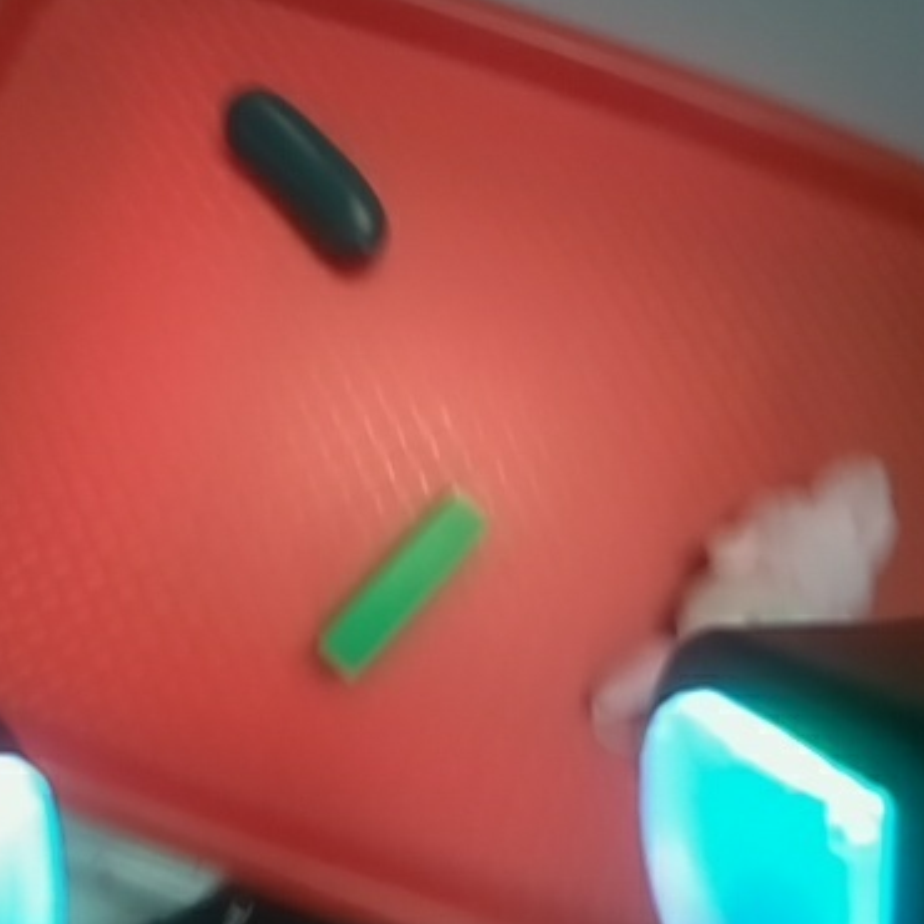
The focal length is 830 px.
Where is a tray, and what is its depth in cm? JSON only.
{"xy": [78, 480], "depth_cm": 27.1}
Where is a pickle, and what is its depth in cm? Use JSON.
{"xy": [305, 176], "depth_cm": 27.1}
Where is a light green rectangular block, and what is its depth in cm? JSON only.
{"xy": [405, 585], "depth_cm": 24.9}
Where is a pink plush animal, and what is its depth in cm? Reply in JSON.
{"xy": [797, 555], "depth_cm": 25.4}
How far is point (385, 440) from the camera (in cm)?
27.7
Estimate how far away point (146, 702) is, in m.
0.26
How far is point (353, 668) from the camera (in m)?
0.25
